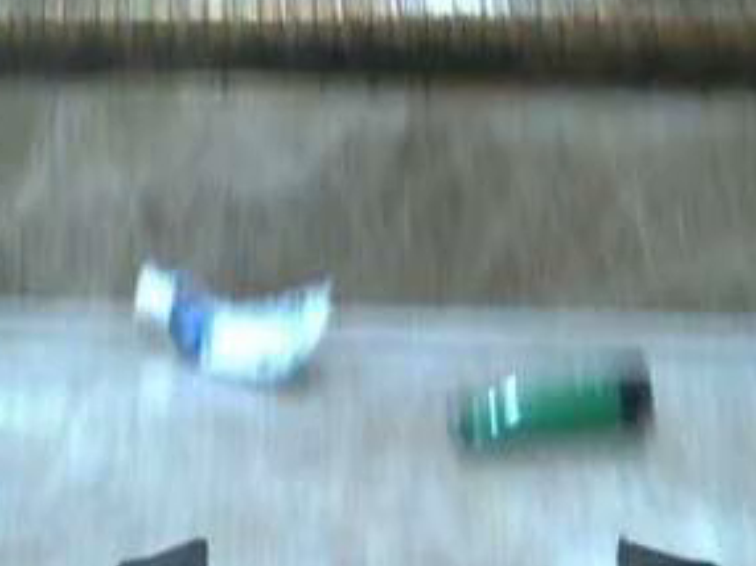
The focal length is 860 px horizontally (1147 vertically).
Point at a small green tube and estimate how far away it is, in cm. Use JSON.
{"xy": [524, 408], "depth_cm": 42.8}
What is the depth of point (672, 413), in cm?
46.0
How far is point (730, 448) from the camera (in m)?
0.421
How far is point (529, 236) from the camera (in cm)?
62.6
